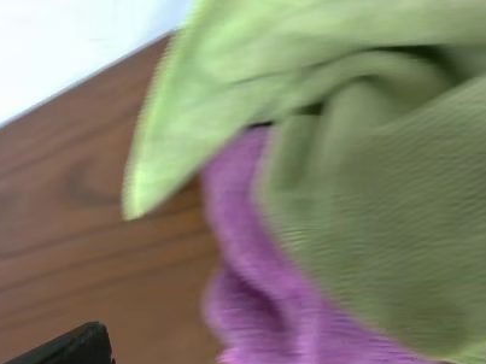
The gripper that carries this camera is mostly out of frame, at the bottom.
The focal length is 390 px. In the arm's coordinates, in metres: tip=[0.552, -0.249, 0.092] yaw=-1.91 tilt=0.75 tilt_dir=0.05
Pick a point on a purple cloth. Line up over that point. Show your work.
Purple cloth: at (290, 338)
Going straight down, the gripper lands at: (337, 347)
Error right in the picture: about -0.026 m
Error up in the picture: about 0.001 m
Picture right, in the arm's axes = (cos(yaw), sin(yaw)) = (cos(-1.91), sin(-1.91)) = (-0.333, -0.943)
Picture up, in the arm's axes = (-sin(yaw), cos(yaw)) = (0.943, -0.333)
Move = error right * picture right + error up * picture up = -0.026 * (-0.333, -0.943) + 0.001 * (0.943, -0.333) = (0.010, 0.024) m
New position = tip + move = (0.552, -0.249) + (0.010, 0.024) = (0.562, -0.225) m
Length of the move = sqrt(0.010^2 + 0.024^2) = 0.026 m
Lined up before moving (within 0.02 m)? 0.026 >= 0.02, so no
